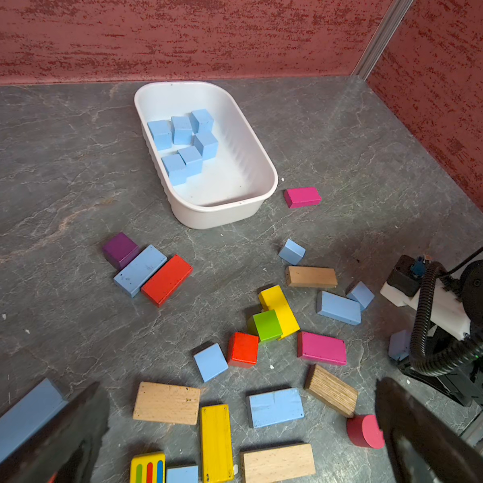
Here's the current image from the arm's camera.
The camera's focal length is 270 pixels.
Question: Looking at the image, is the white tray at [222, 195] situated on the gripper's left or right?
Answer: Left.

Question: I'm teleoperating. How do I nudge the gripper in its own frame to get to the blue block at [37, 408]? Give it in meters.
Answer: Left 0.185 meters, down 0.150 meters, forward 0.092 meters.

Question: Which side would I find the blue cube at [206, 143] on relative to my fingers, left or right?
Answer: Left.

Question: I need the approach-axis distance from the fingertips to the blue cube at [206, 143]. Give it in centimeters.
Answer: 40.2 centimeters.

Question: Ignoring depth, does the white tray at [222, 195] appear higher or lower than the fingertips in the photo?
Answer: Higher.

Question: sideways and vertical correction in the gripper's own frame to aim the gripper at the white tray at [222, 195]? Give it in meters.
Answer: Left 0.032 meters, down 0.051 meters.

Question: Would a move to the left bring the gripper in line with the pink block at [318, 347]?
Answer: No.

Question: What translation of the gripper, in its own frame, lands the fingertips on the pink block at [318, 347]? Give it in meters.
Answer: Right 0.097 meters, down 0.181 meters, forward 0.186 meters.

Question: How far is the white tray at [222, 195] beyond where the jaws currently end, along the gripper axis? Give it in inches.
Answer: 14.2 inches.

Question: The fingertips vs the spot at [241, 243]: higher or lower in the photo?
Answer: Lower.

